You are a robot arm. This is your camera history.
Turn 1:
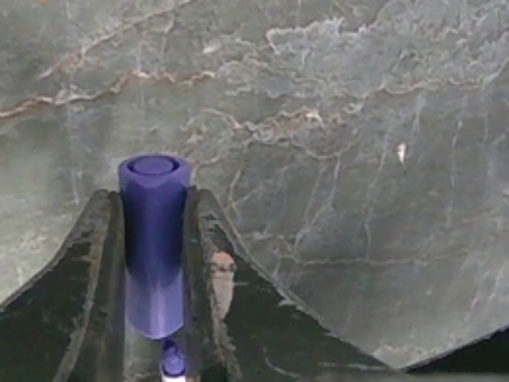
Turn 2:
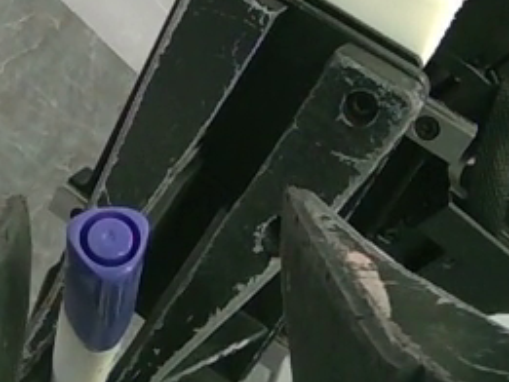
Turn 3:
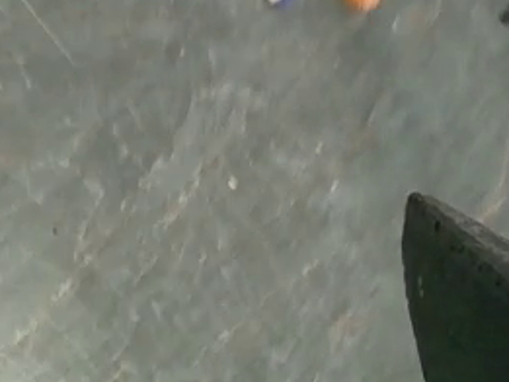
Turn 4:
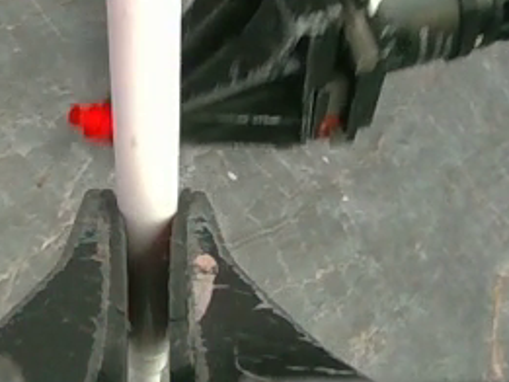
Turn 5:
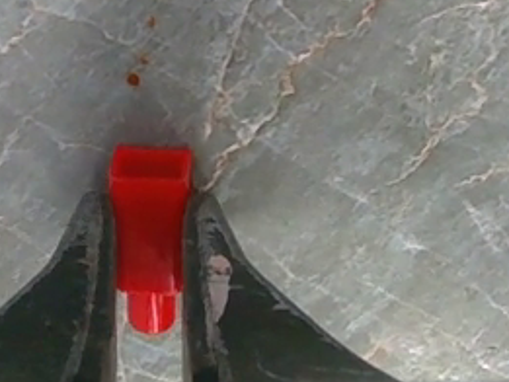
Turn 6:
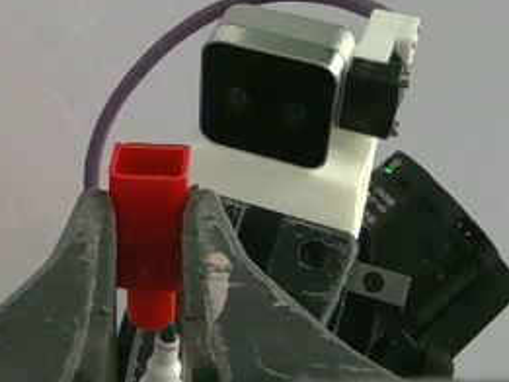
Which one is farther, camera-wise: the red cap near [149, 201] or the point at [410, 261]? The point at [410, 261]
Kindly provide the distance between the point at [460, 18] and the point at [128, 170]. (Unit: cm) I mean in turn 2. 12.6 centimetres
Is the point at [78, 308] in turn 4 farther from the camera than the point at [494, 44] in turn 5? No
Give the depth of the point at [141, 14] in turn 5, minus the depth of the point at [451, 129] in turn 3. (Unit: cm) -46.4 centimetres
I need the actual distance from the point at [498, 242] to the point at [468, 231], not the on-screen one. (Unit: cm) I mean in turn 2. 1.1 centimetres
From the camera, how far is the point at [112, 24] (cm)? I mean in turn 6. 78.5 centimetres
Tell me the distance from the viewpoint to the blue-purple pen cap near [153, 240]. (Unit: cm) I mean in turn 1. 14.1 centimetres
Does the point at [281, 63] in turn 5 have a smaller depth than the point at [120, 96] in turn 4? No
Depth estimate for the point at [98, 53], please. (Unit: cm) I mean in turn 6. 78.8 centimetres
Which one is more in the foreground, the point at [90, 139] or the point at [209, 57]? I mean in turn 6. The point at [209, 57]
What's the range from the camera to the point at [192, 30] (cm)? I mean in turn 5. 13.4 centimetres
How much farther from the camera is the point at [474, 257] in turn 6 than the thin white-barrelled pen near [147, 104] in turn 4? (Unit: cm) 21.4 centimetres
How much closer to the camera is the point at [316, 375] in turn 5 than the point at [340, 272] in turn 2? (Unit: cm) 2.9 centimetres
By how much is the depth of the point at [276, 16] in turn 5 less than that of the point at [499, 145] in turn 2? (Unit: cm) 15.2 centimetres
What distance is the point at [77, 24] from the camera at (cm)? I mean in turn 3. 39.3 centimetres
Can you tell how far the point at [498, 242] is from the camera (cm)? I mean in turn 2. 29.0 centimetres
